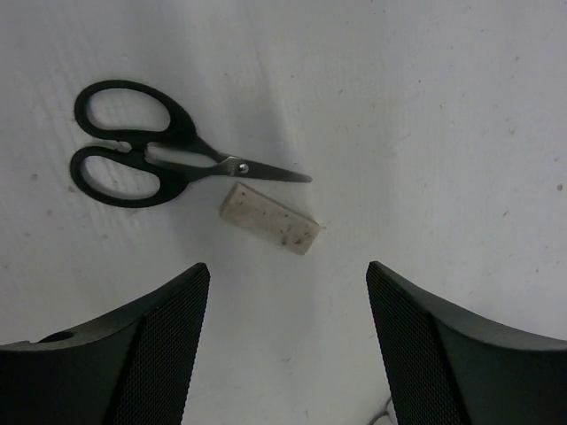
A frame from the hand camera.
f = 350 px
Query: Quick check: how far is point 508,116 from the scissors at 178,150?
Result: 196 millimeters.
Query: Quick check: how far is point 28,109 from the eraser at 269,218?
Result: 118 millimeters.
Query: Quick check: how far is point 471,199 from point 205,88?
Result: 181 millimeters.
